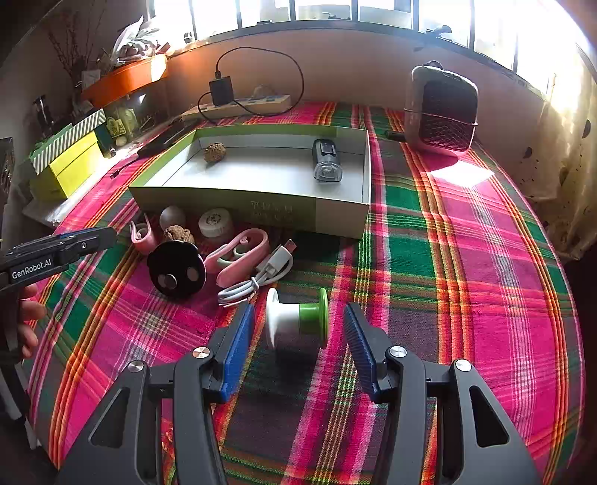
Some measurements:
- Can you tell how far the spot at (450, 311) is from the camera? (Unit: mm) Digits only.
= 128
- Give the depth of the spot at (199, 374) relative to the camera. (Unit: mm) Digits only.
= 65
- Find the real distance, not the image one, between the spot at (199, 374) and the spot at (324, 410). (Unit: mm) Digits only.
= 73
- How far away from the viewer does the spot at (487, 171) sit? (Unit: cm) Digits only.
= 25.7
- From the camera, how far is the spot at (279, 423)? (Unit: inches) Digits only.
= 3.8
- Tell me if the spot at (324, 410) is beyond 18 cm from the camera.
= Nope.
